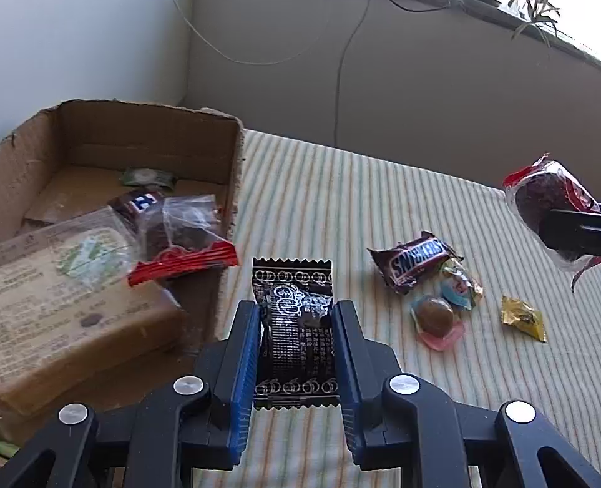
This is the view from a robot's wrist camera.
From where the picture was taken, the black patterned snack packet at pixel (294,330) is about 117 millimeters away.
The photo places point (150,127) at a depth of 276 millimeters.
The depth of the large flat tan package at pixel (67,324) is 152 millimeters.
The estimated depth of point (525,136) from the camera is 692 millimeters.
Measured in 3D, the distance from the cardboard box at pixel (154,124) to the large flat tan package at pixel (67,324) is 180 millimeters.
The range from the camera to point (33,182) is 241 millimeters.
